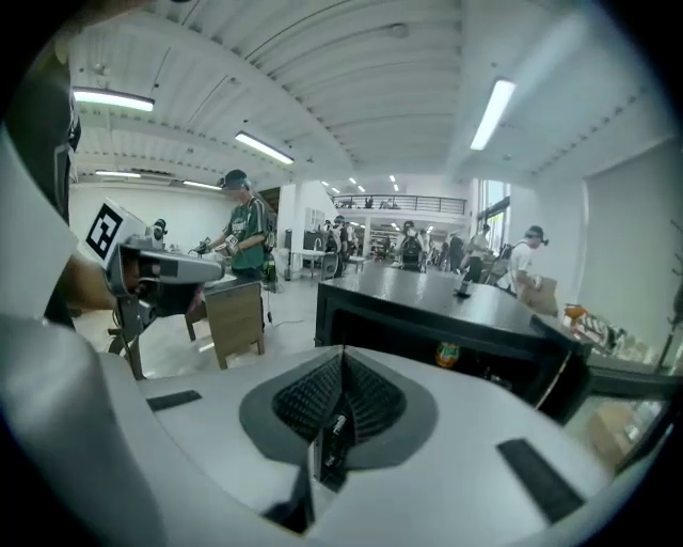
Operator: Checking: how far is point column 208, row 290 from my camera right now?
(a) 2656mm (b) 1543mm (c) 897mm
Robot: (c)
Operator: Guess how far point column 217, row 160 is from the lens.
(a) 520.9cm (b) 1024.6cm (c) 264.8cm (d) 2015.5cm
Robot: (c)
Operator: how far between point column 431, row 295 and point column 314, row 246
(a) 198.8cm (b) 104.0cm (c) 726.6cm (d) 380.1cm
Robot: (d)
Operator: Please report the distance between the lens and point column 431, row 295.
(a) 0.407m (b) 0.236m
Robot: (b)
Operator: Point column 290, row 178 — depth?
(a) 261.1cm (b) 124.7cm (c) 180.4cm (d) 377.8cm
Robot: (d)
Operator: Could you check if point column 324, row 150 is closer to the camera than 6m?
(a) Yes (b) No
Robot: (a)
